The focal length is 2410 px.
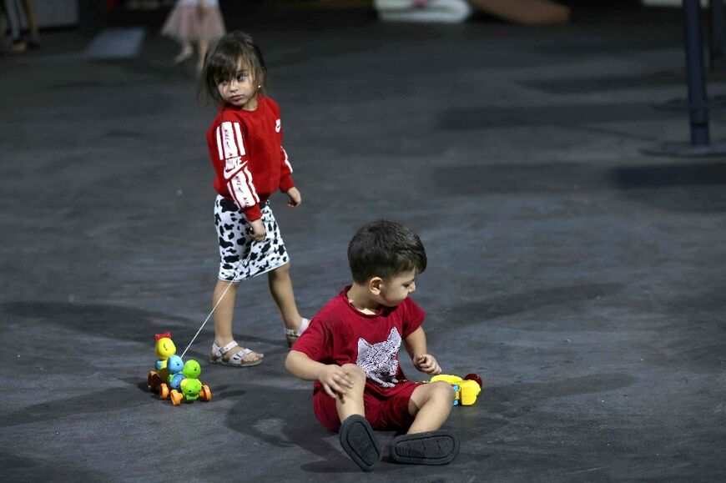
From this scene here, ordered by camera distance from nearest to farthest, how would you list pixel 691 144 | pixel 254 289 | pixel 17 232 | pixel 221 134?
1. pixel 221 134
2. pixel 254 289
3. pixel 17 232
4. pixel 691 144

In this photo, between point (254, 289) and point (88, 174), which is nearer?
point (254, 289)

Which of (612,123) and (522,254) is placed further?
(612,123)

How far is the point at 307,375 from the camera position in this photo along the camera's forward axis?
339 inches

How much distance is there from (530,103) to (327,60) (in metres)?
9.59

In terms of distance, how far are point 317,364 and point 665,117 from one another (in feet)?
49.3

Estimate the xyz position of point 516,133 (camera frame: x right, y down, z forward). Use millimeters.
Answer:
(1434, -1003, 22469)

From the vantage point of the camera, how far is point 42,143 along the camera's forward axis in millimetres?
23469

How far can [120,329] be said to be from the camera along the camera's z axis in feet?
40.3

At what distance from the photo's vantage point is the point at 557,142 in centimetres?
2141

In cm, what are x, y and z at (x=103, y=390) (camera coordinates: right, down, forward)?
(-113, 65, 1047)

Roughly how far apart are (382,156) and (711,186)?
4338mm

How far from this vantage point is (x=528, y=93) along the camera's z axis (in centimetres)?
2725

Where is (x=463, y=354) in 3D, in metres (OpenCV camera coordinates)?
(0.46, 0.52, 11.05)

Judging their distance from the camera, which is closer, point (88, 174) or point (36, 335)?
point (36, 335)

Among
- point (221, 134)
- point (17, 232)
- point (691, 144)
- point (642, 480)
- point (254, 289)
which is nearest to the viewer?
point (642, 480)

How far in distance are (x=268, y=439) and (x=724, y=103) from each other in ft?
38.7

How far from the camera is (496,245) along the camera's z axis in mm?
14891

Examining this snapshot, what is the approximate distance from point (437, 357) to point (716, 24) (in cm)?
1813

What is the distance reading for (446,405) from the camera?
886cm

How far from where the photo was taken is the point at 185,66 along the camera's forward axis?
3422cm

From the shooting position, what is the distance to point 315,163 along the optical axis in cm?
2080

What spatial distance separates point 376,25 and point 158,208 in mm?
27053
